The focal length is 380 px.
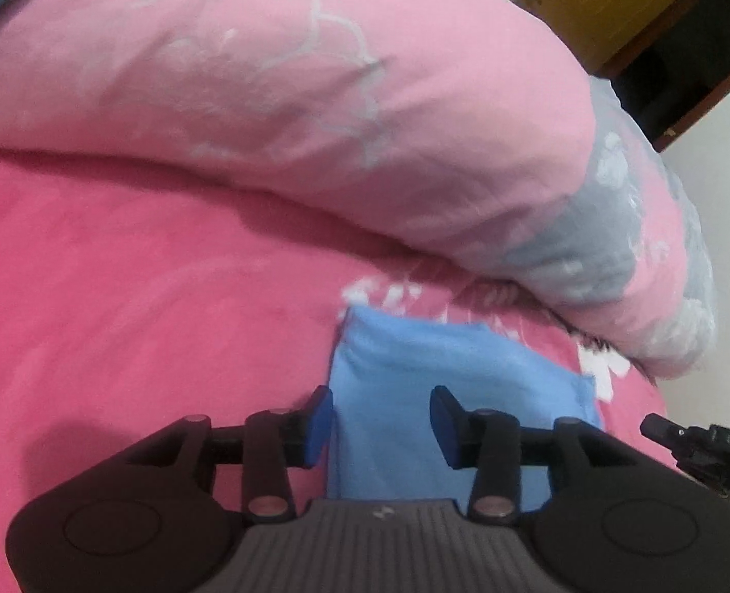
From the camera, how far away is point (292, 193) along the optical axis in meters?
0.200

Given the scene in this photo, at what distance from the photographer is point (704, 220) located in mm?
976

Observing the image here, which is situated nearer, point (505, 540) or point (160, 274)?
point (505, 540)

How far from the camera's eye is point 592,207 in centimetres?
21.3

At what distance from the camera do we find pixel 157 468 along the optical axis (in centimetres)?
6.7

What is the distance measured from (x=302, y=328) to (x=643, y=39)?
3.154 meters

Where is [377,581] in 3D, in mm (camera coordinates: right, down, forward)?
(1, 40, 43)

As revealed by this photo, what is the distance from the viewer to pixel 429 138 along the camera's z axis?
0.560ft

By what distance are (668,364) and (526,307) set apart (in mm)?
336

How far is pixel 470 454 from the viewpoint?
93mm

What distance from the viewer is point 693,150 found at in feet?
3.618

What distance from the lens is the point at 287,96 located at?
0.491 feet

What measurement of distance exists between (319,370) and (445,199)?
0.109m

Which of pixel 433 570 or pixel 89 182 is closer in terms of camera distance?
pixel 433 570

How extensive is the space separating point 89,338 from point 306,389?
102 mm

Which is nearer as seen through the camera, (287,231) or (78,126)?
(78,126)

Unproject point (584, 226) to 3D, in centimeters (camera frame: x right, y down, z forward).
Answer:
(14.2, -4.7, 22.1)
